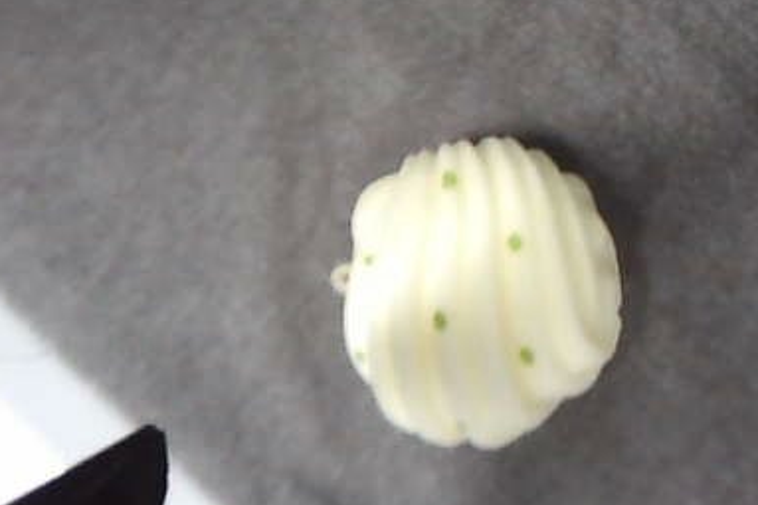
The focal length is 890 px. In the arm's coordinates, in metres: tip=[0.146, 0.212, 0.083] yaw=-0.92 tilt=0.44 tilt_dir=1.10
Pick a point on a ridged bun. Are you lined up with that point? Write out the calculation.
Ridged bun: pixel (481, 290)
Spot straight below the gripper: (517, 410)
Offset right in the picture ≈ -0.006 m
Offset up in the picture ≈ 0.021 m
Picture right, in the arm's axes = (cos(yaw), sin(yaw)) = (cos(-0.92), sin(-0.92)) = (0.606, -0.796)
Picture up, in the arm's axes = (-sin(yaw), cos(yaw)) = (0.796, 0.606)
Move = offset right · picture right + offset up · picture up = -0.006 · (0.606, -0.796) + 0.021 · (0.796, 0.606) = (0.013, 0.018) m
New position = tip + move = (0.146, 0.212) + (0.013, 0.018) = (0.159, 0.230) m
Length of the move = √(0.013² + 0.018²) = 0.022 m
Lined up (within 0.02 m)? 0.022 ≥ 0.02, so no
